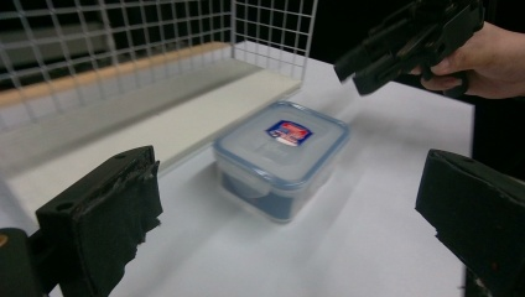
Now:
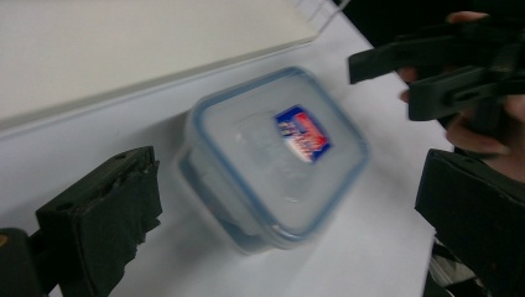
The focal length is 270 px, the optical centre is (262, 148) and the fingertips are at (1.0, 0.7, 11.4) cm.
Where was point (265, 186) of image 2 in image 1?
[267, 164]
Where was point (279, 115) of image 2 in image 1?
[269, 128]
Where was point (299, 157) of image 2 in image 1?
[288, 145]
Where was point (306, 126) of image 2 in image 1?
[289, 129]
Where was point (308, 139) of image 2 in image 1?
[293, 134]
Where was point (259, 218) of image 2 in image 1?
[267, 180]
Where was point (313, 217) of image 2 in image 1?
[307, 172]
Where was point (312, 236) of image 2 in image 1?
[313, 183]
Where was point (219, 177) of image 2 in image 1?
[238, 169]
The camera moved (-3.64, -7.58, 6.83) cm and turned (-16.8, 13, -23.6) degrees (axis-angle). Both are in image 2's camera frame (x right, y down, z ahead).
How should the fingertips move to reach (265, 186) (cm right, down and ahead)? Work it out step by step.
Same point in image 1: (267, 164)
Lens distortion: small
Corrected for the turn = (267, 164) rotated by (16.8, -13, 23.6) degrees = (215, 73)
Parallax in y = 73 - 186 = -113 px
Pixels from centre = 73 - 148 = -75 px
Depth = (focal length * move down - pixels from centre * move ahead) / parallax = (270 * (-7.58) - (-75) * 6.83) / (-113) = (-2046.6 - (-512.25)) / (-113) = -1534.35 / (-113) = 13.6 cm
Right of the camera = (x - centre x) * depth / focal length = (265 - 262) * 13.6 / 270 = 0.2 cm
Down from the camera = (y - centre y) * depth / focal length = (186 - 148) * 13.6 / 270 = 1.9 cm
Offset = (right, down, depth) - fingertips = (0.2, 1.9, 13.6) - (1.0, 0.7, 11.4) = (-0.8, 1.2, 2.2) cm
If I closed now, would that point be between the fingertips? no
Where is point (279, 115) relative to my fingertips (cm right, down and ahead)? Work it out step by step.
Same point in image 1: (269, 128)
Lens distortion: small
Corrected for the turn = (269, 128) rotated by (16.8, -13, 23.6) degrees = (232, 37)
Parallax in y = 37 - 115 = -78 px
Pixels from centre = 37 - 148 = -111 px
Depth = (focal length * move down - pixels from centre * move ahead) / parallax = (270 * (-7.58) - (-111) * 6.83) / (-78) = (-2046.6 - (-758.13)) / (-78) = -1288.47 / (-78) = 16.5 cm
Right of the camera = (x - centre x) * depth / focal length = (279 - 262) * 16.5 / 270 = 1.0 cm
Down from the camera = (y - centre y) * depth / focal length = (115 - 148) * 16.5 / 270 = -2.0 cm
Offset = (right, down, depth) - fingertips = (1.0, -2.0, 16.5) - (1.0, 0.7, 11.4) = (0.0, -2.7, 5.1) cm
If I closed now, would that point be between the fingertips? no
